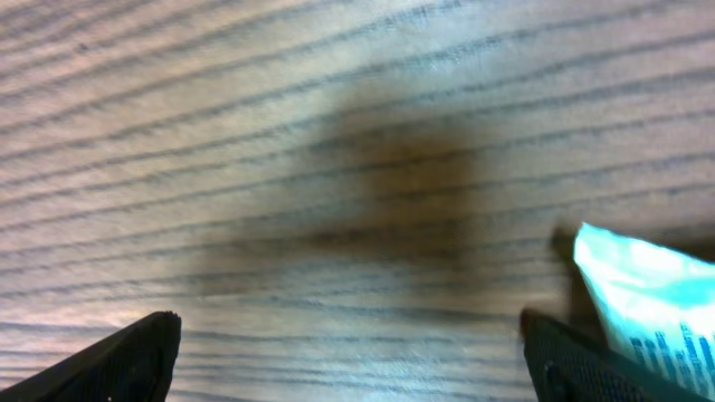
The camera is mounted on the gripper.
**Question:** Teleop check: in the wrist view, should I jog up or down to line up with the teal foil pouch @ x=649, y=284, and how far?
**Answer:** 2.5 cm up

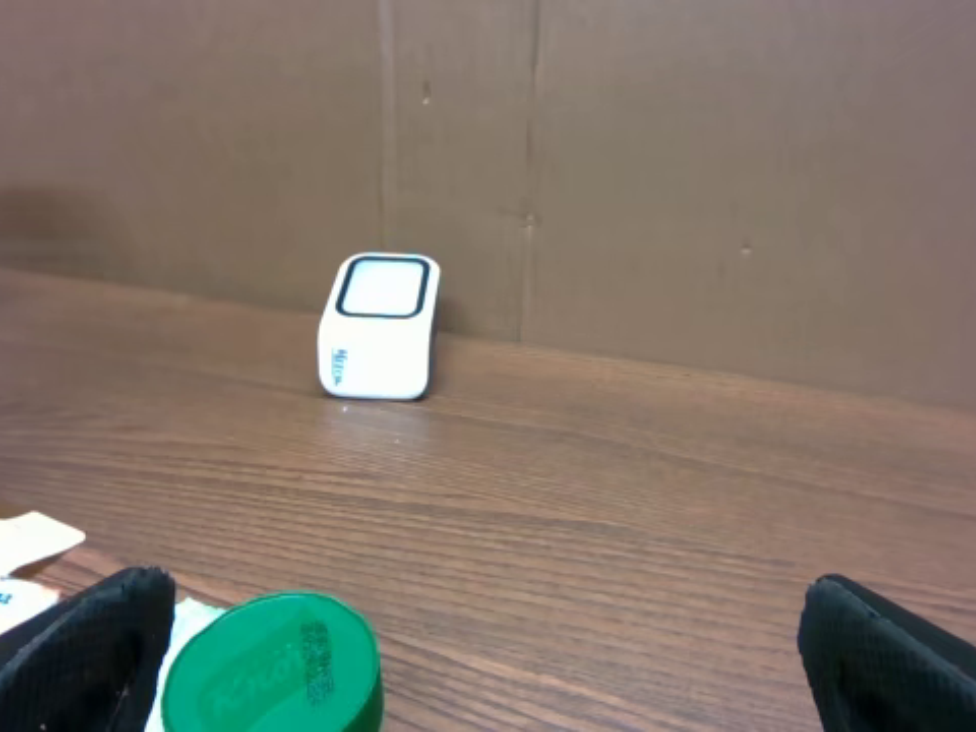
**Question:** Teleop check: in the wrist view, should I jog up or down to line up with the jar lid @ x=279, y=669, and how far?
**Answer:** 10.3 cm down

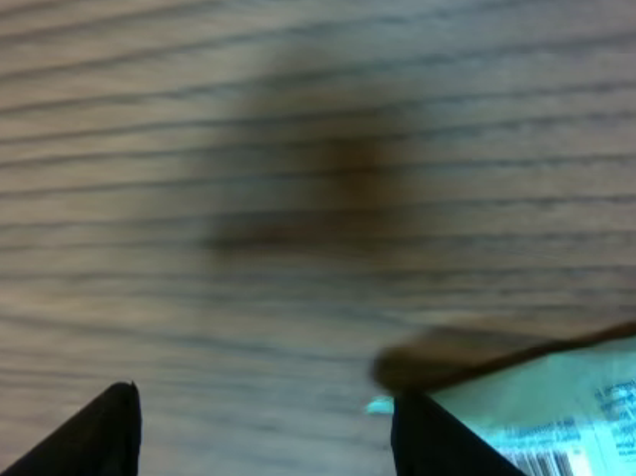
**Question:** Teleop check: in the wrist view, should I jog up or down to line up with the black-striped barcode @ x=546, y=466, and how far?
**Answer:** 3.2 cm down

